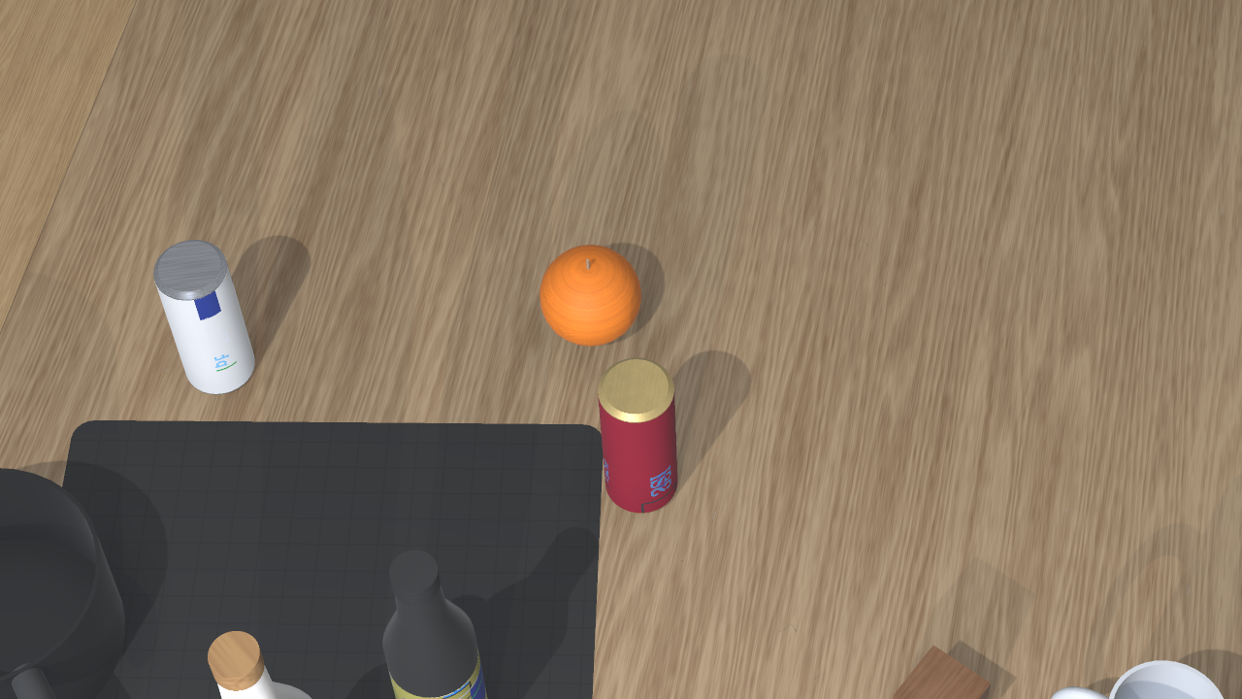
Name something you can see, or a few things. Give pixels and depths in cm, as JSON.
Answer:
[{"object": "bottle", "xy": [429, 636], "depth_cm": 156.1}]

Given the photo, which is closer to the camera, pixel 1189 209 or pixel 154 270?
pixel 154 270

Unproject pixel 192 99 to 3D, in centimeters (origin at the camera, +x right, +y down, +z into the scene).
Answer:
(-35.3, -20.6, 203.8)

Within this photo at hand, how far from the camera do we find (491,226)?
1.955 meters

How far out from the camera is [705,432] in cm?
184.2

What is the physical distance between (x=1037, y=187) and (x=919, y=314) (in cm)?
15.6

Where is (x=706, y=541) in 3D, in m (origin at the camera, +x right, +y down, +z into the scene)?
(0.062, 0.139, 1.791)

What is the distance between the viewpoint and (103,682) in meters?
1.741

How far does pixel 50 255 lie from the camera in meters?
1.955

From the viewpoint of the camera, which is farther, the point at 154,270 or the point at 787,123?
the point at 787,123

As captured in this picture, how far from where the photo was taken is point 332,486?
5.997ft

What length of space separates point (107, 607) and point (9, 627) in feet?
0.333

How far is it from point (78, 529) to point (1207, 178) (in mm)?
910

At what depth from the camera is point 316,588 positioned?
1781mm

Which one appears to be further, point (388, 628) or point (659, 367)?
point (659, 367)

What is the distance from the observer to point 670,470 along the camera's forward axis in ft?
5.819

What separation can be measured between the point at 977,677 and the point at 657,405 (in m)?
0.284

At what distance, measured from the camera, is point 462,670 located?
1592mm
